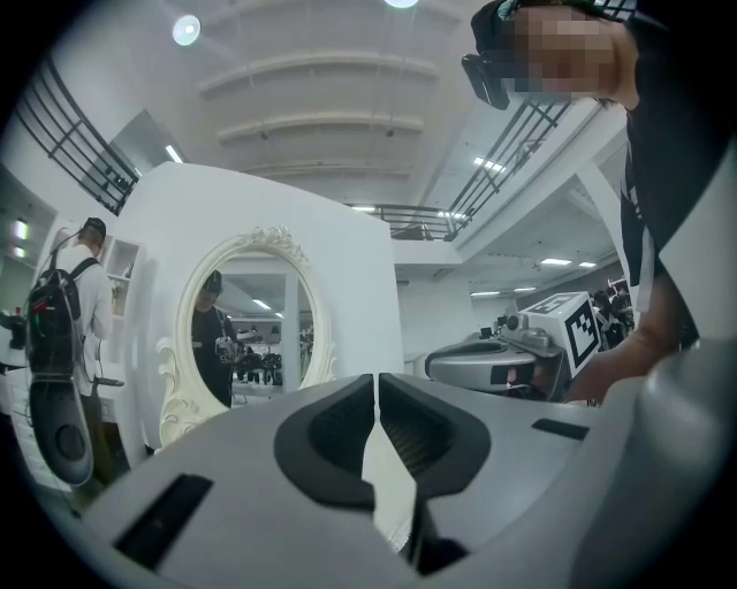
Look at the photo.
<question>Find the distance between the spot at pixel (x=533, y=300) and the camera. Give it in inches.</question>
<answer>Around 209.4 in.</answer>
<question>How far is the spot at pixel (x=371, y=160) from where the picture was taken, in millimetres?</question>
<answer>Approximately 4379 mm.</answer>
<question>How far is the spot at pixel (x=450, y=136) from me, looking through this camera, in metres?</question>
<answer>Roughly 2.749 m from the viewpoint.</answer>
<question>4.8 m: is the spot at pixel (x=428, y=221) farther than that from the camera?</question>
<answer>No</answer>
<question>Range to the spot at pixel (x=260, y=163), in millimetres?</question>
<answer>Roughly 3812 mm from the viewpoint.</answer>
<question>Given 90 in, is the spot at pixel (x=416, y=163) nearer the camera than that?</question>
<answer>No</answer>
